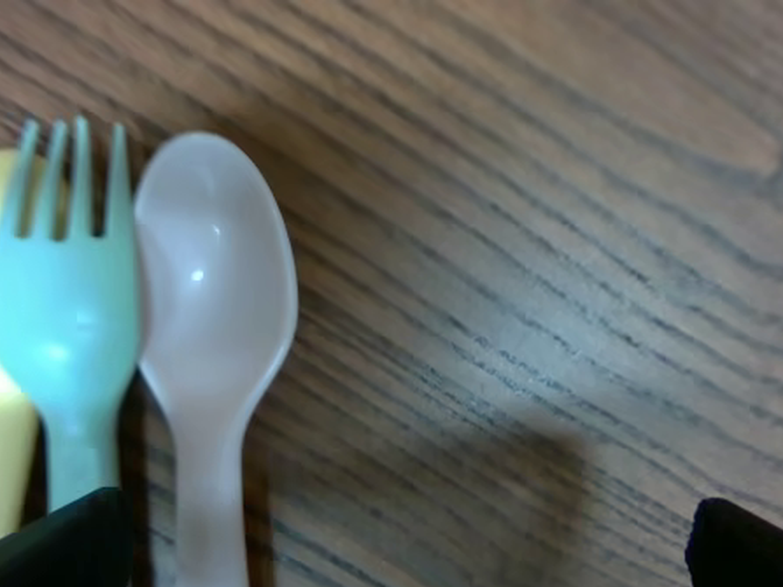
[request] Which way is the spoon at x=216, y=254 from the hand, and how far along each of the hand's axes? A rough figure will do.
[reply] Left by 37mm, up by 36mm, forward by 31mm
[request] lateral offset of the teal fork from the end effector's fingertips. A rough figure will do.
[reply] Left by 61mm
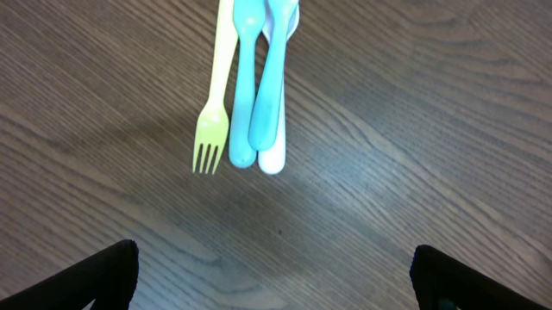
[request] lateral offset of the spoon at x=272, y=156 from the end effector's fingertips. A rough figure will do.
[reply] Left by 3mm
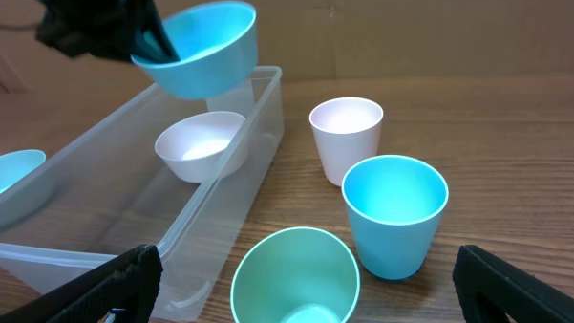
[request] lateral offset of the green cup from the end effector's fingertips. A rough figure will do.
[reply] Left by 5mm
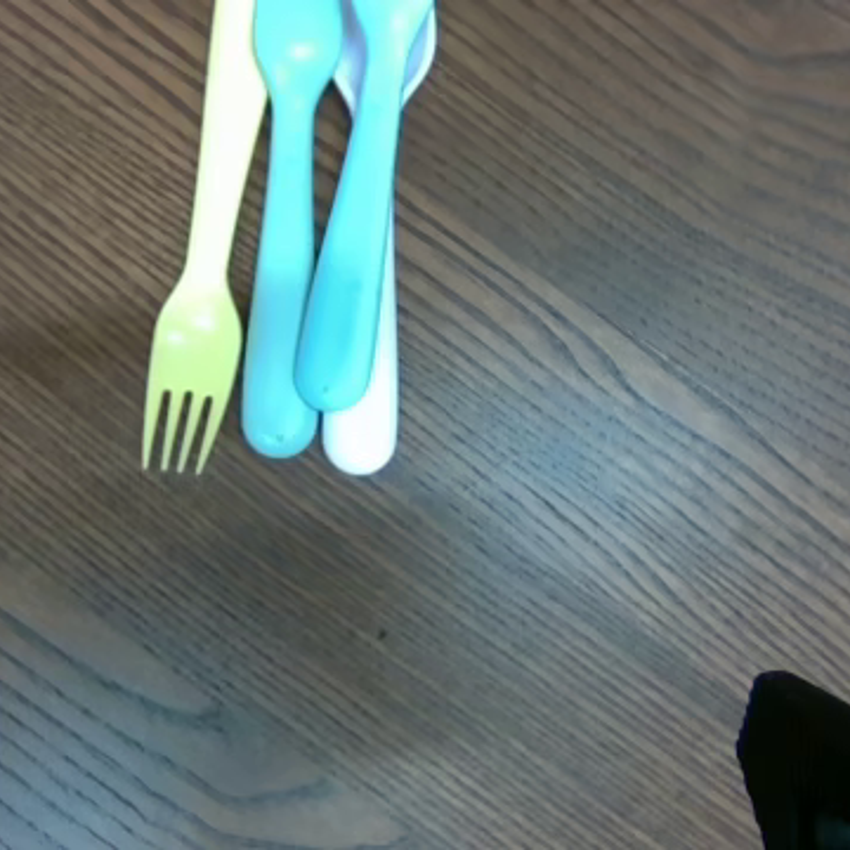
[request] lateral offset of the spoon at x=362, y=426 from the end effector's fingertips. A rough figure will do.
[reply] Left by 3mm
